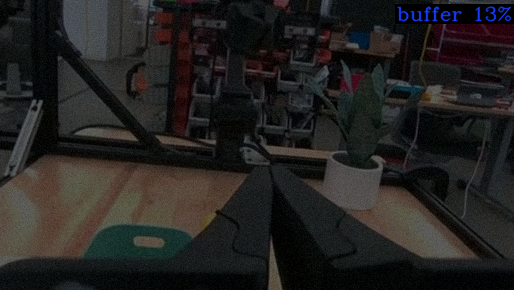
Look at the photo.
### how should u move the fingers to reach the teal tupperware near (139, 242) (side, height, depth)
11.5 centimetres left, 21.8 centimetres down, 24.1 centimetres forward

